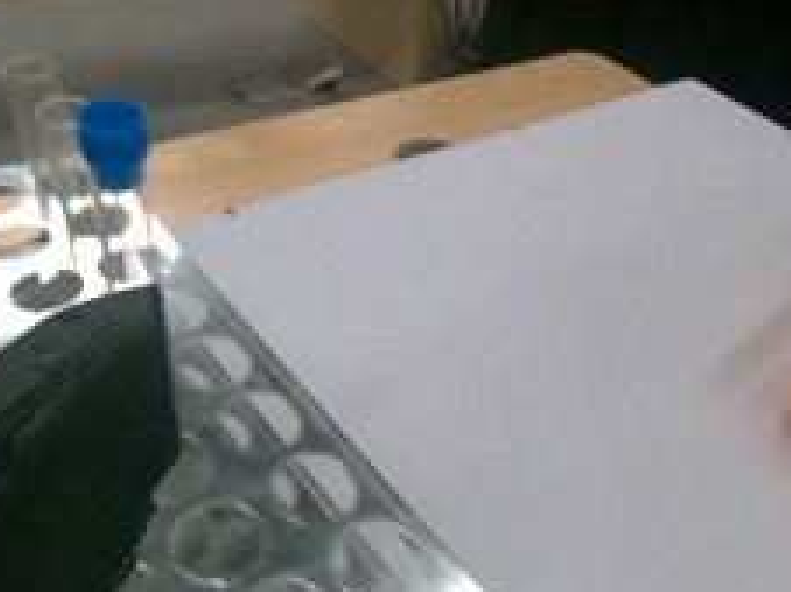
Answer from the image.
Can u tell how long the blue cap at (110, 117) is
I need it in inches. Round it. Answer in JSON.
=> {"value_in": 1}
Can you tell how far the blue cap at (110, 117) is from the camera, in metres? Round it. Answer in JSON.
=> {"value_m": 0.18}
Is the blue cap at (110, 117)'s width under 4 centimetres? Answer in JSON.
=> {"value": true}
